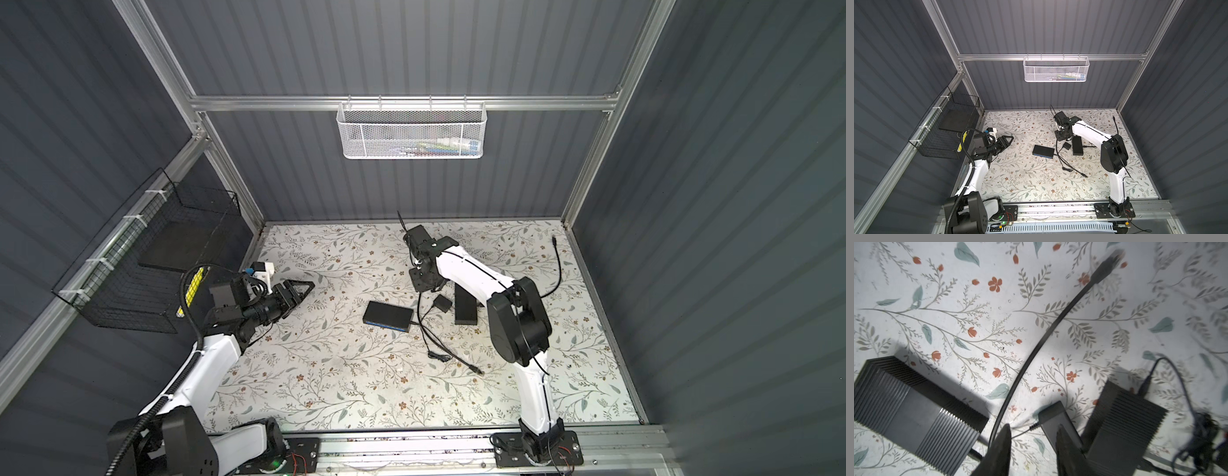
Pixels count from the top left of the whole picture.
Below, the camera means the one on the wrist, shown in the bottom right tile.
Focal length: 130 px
TCP lateral offset to the switch located at 914,414:
left: 13 centimetres
TCP lateral offset to the plug located at 1114,257:
right: 10 centimetres
wrist cam up-down from the tool axis to the plug located at 1114,257:
up: 12 centimetres
the plug located at 1114,257 forward separation from fingertips along the gripper's axis:
13 centimetres
depth of the switch located at 914,414:
14 centimetres
